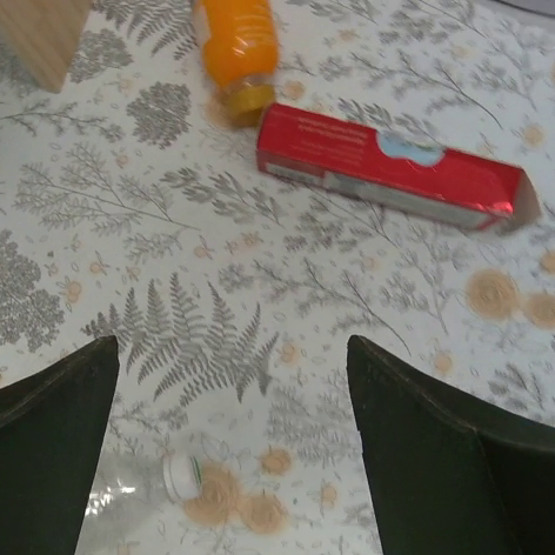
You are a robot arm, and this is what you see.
Q: Does a rightward nudge carry the white cap seen at (181, 469) away from the centre or toward the centre of the image?
A: Toward the centre.
Q: Suppose the image is mirrored top-to-bottom; is the white cap seen at (181, 469) then positioned higher in it than the bottle seen at (236, 35)?
A: Yes.
Q: Would the white cap seen at (181, 469) have a bigger row number than the bottle seen at (236, 35) in an image array where row 0 is the top?
A: Yes.
